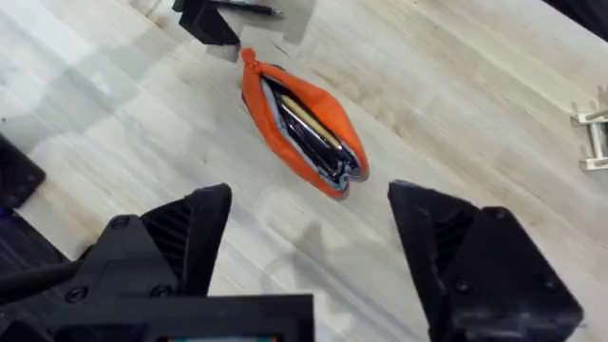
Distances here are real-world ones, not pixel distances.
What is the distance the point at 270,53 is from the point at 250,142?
14.6 cm

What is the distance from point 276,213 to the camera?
20.35 inches

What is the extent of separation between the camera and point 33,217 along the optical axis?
1.743 feet

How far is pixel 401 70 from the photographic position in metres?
0.540

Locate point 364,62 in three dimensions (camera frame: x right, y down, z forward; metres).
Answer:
(0.088, -0.163, 0.544)

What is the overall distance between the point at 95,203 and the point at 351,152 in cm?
39.8

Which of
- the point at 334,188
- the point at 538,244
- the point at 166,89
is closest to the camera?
the point at 334,188

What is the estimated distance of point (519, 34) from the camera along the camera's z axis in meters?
0.540

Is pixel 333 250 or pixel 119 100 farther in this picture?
pixel 119 100

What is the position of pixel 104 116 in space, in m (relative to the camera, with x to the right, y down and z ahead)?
(-0.323, -0.079, 0.549)

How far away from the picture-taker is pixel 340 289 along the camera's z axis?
1.635 feet

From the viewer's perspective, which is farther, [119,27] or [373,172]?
[119,27]

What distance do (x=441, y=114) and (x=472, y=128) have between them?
1.99 inches

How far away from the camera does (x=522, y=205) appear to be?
504mm

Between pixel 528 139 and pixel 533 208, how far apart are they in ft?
0.337

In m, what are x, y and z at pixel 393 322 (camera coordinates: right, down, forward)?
(0.120, 0.221, 0.489)

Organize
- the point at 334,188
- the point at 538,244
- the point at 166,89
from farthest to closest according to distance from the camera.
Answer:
1. the point at 166,89
2. the point at 538,244
3. the point at 334,188

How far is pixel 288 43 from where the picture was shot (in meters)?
0.553

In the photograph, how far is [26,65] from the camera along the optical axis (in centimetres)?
56.7

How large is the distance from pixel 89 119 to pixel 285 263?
0.383 meters

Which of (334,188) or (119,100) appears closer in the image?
(334,188)

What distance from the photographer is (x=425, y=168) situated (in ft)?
1.697

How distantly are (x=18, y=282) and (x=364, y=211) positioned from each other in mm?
425
